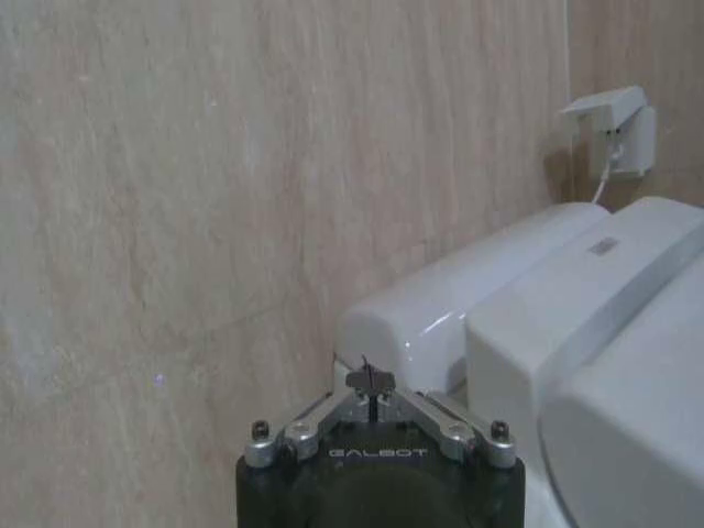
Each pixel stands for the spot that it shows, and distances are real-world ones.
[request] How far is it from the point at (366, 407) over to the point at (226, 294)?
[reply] approx. 0.272 metres
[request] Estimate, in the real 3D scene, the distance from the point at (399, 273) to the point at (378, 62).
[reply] approx. 0.221 metres
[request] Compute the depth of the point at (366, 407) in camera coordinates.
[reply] approx. 0.152 metres
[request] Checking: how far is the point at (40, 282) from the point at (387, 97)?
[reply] approx. 0.411 metres
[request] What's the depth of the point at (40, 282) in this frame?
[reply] approx. 0.298 metres
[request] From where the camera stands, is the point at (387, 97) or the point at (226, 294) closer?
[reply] the point at (226, 294)
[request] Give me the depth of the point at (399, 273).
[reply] approx. 0.522 metres
